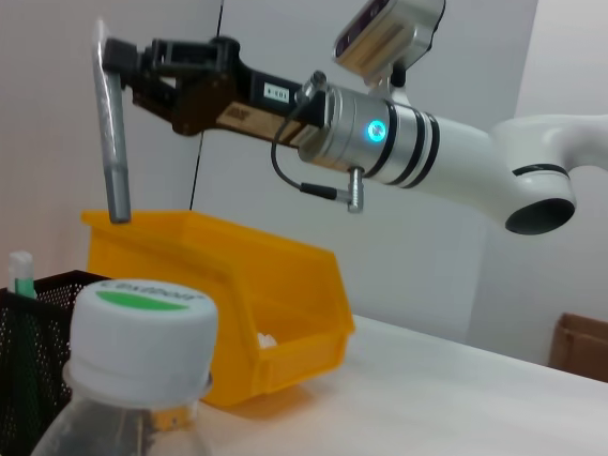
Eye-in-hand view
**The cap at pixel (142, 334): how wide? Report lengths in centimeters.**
2.9

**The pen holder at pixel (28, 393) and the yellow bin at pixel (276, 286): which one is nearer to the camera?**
pen holder

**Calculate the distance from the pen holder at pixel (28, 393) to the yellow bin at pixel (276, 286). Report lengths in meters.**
0.308

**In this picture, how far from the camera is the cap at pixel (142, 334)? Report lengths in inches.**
4.9

